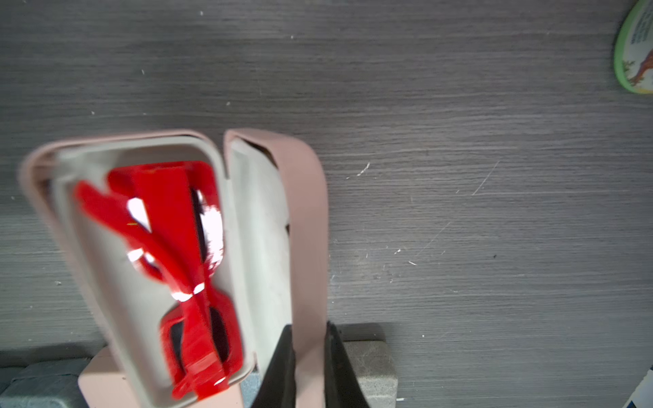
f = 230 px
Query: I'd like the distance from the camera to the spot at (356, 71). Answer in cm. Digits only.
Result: 14.5
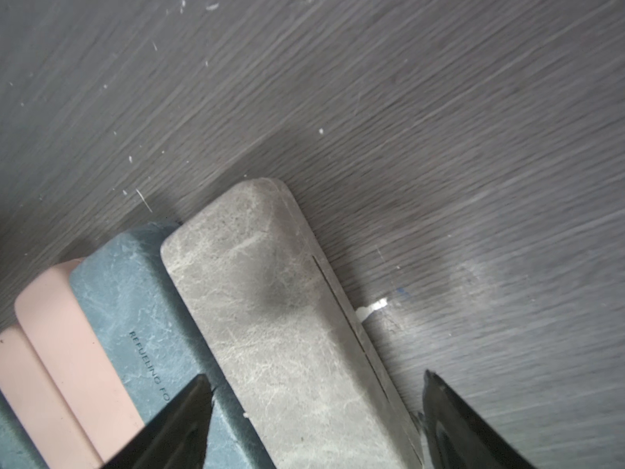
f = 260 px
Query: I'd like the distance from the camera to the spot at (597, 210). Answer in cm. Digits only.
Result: 9.8
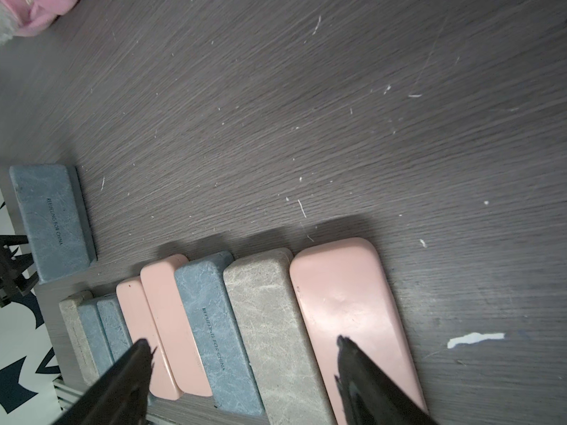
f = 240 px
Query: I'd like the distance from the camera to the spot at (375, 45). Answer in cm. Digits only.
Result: 18.1
